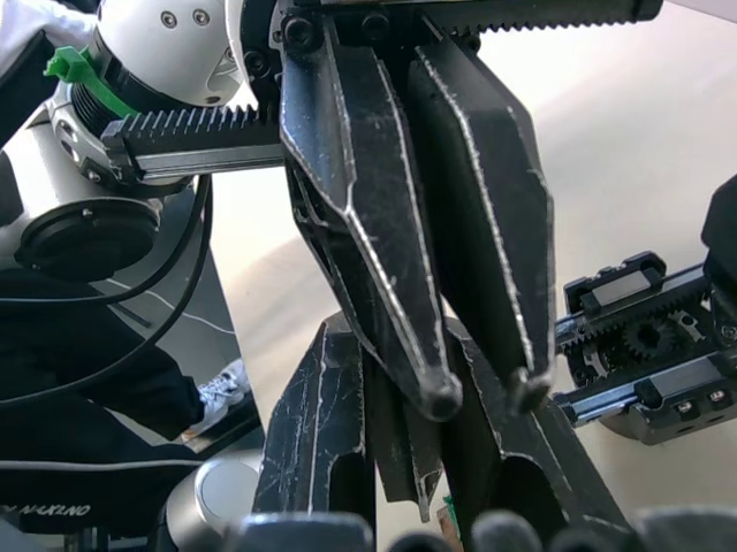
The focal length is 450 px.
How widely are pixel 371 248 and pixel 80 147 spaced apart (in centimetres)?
19.1

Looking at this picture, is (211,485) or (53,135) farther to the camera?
(211,485)

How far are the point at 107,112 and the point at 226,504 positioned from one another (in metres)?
0.278

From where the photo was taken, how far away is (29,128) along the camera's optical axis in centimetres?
20.3

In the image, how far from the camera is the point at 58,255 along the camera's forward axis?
215 millimetres

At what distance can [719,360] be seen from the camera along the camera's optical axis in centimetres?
13.8

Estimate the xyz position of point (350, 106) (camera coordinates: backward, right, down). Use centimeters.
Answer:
(-6.4, -0.3, -2.4)

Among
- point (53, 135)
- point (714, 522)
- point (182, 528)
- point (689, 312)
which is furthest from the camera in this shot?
point (182, 528)

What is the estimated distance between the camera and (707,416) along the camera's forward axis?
13.9 cm

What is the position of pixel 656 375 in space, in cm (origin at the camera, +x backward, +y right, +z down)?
(-14.2, 9.1, 3.2)

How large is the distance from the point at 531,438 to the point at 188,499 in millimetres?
338

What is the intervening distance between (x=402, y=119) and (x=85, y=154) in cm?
18.4

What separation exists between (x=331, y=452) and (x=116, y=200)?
202mm

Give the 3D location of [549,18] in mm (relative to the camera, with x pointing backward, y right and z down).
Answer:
(-90, 36, -51)

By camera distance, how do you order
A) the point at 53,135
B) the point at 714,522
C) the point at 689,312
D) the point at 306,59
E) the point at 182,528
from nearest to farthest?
the point at 714,522 → the point at 306,59 → the point at 689,312 → the point at 53,135 → the point at 182,528

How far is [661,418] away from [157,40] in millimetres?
210

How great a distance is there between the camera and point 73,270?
227mm

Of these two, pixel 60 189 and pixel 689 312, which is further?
pixel 60 189

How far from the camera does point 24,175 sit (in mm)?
200

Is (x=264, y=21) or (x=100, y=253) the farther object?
(x=100, y=253)

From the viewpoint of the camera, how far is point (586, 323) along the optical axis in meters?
0.158

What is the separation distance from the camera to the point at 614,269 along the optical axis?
16.0cm

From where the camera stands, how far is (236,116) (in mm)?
125
